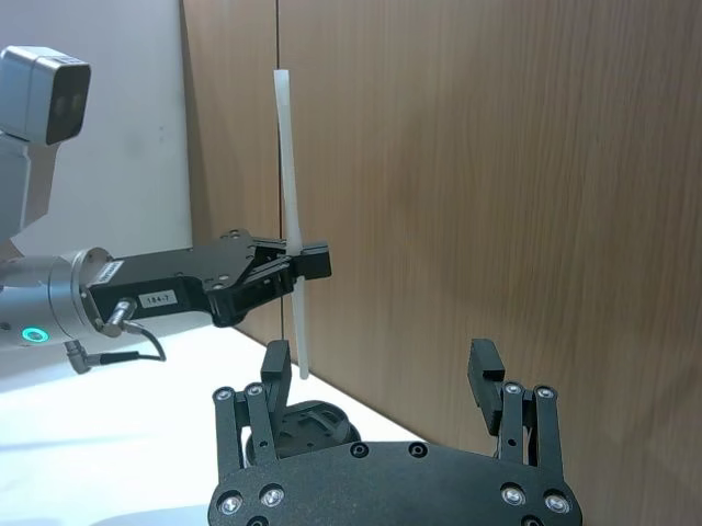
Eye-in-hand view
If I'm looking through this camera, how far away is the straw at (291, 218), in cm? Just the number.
26.9

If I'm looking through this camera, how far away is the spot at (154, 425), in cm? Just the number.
51.7

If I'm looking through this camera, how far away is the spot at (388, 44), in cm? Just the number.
46.0

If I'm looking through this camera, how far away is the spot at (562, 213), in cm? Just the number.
34.8

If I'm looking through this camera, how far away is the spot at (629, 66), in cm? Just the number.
30.1

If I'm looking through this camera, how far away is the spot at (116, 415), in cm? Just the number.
53.6

